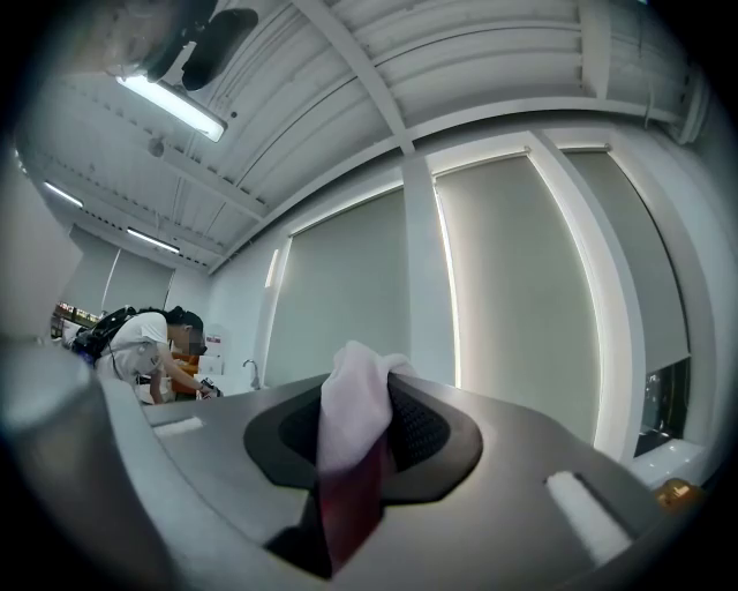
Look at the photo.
- From where this photo was taken, how far away is the spot at (516, 208)? (Unit: mm) A rough figure will do.
- 810 mm.
- How far away from the viewer does the spot at (337, 146) sit? (Unit: mm) A rough figure will do.
- 1227 mm.
- What depth would a depth sensor at the camera report for the spot at (217, 253)? (Unit: mm) A rough figure will do.
- 2636 mm.
- Tell me the distance from the viewpoint to the spot at (458, 369). (Unit: mm) A rough figure will do.
- 723 mm.
- From where this photo was taken, how far away is the spot at (427, 322)? (Unit: mm) A rough figure will do.
- 792 mm.
